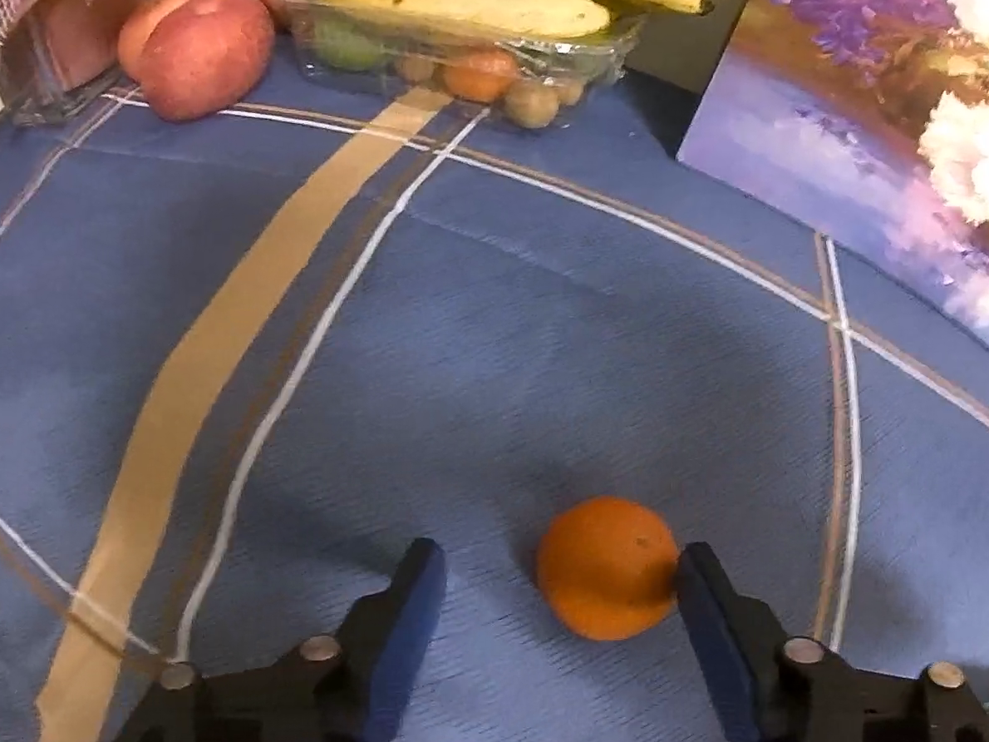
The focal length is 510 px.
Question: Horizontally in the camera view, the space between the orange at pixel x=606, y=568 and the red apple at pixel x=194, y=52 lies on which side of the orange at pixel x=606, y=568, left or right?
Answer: Left.

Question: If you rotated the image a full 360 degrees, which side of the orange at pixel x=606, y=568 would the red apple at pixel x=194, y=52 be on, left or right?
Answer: Left.

